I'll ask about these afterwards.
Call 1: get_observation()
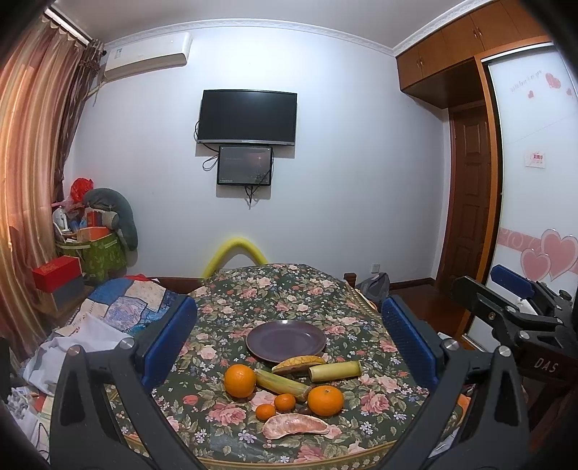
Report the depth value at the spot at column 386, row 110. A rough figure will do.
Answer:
1.7 metres
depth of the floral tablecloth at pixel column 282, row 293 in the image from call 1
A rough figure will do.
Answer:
0.8 metres
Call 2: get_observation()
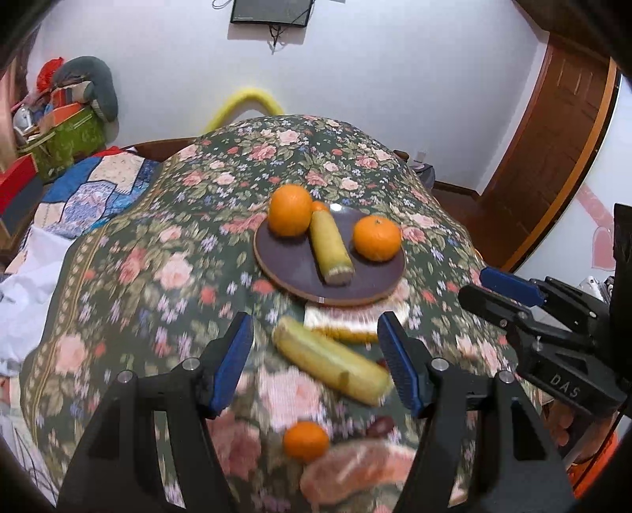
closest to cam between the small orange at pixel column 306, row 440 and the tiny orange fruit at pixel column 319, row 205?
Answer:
the small orange
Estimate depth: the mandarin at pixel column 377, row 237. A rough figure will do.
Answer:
0.3 metres
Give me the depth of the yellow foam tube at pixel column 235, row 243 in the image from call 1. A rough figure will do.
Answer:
1.6 metres
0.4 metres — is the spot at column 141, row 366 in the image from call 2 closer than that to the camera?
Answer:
yes
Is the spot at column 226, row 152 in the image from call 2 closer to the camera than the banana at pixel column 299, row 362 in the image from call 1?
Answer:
no
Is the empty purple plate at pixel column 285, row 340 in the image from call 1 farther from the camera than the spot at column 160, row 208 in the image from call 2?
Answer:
yes
